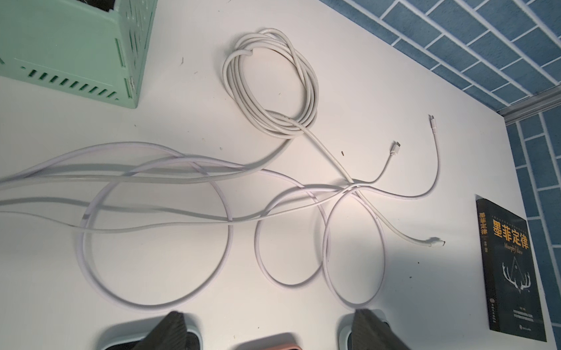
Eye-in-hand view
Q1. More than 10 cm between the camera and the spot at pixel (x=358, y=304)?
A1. Yes.

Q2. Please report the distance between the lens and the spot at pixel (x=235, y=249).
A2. About 21.3 cm.

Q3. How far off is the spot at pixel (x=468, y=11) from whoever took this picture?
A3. About 41.8 cm.

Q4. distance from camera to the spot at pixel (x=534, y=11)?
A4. About 42.3 cm.

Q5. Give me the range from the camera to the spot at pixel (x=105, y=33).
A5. About 13.2 cm.

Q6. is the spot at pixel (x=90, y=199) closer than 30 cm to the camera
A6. Yes.

